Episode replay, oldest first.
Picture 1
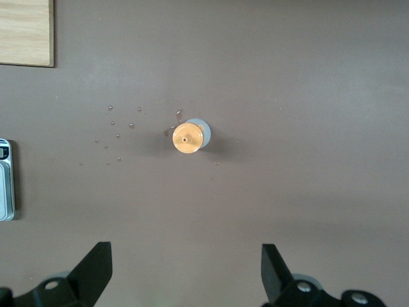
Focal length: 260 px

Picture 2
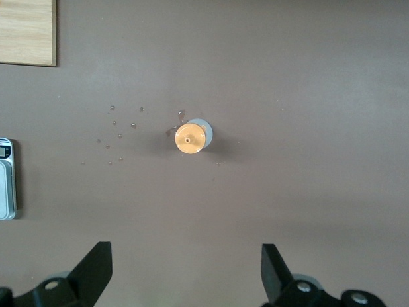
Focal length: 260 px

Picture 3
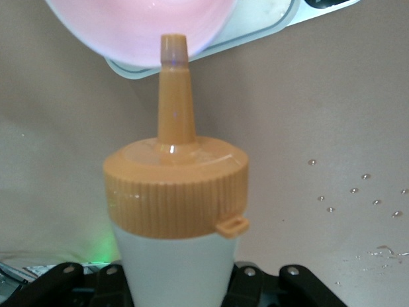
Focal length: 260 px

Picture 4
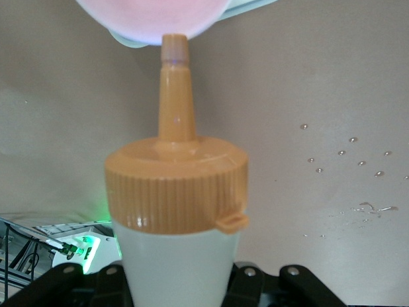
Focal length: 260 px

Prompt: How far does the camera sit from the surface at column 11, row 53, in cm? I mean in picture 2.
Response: 58.1

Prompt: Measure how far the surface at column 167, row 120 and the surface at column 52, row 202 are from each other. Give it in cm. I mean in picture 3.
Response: 27.6

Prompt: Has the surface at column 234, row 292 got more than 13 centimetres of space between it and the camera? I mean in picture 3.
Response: nope

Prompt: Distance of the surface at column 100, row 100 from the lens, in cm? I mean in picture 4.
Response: 30.5

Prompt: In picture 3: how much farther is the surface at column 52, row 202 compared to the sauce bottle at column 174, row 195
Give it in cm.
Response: 32.2

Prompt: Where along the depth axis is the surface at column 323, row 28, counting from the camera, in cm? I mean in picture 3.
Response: 20.4

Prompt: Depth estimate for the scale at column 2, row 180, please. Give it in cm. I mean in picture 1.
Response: 60.0

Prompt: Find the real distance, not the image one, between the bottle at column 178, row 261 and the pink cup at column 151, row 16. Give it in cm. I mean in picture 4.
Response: 12.2

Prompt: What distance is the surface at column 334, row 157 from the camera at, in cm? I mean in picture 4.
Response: 35.1

